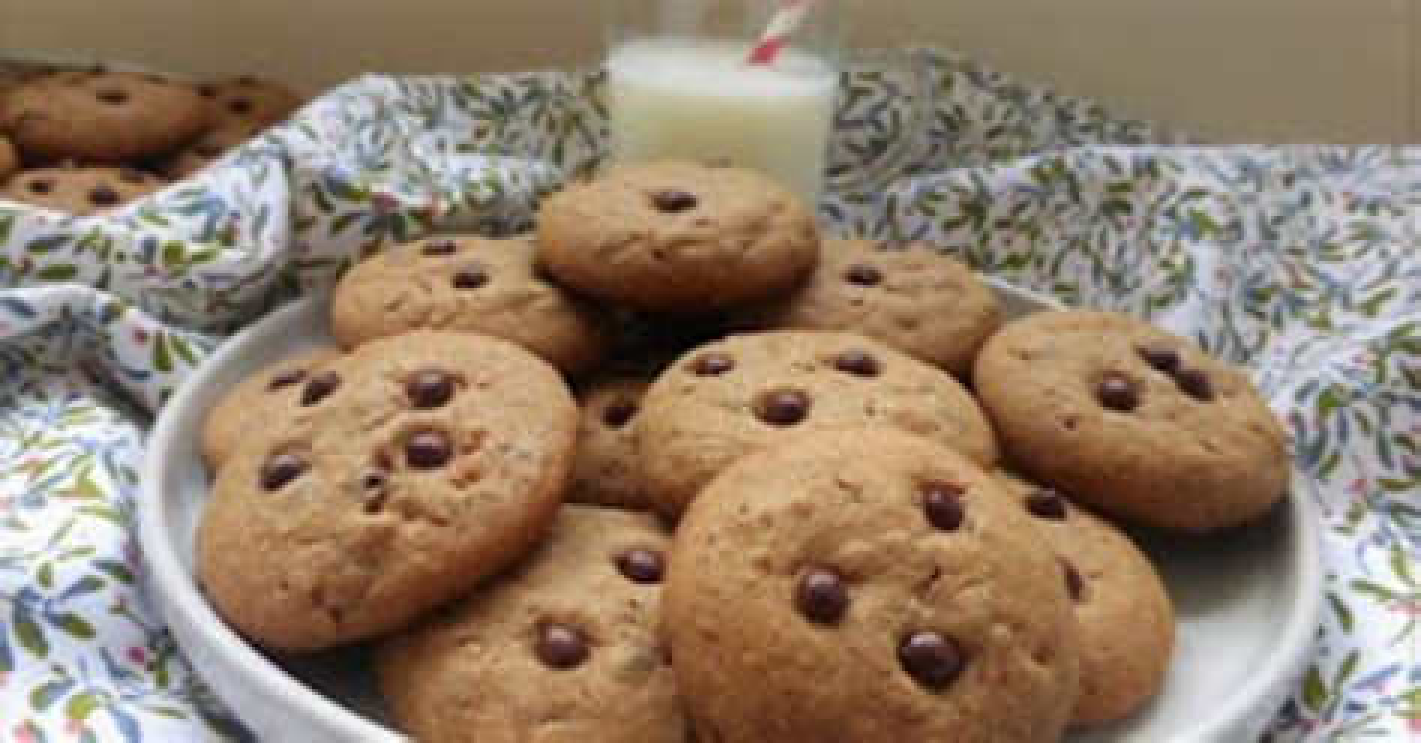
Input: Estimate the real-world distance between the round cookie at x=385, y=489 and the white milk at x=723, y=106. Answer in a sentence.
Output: The white milk at x=723, y=106 lies at a distance from the round cookie at x=385, y=489 of about 21.2 centimeters.
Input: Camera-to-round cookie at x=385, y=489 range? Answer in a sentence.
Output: Relative to the camera, the round cookie at x=385, y=489 sits at a depth of 46.3 centimeters.
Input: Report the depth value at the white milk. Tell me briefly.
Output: The white milk sits 63.9 centimeters from the camera.
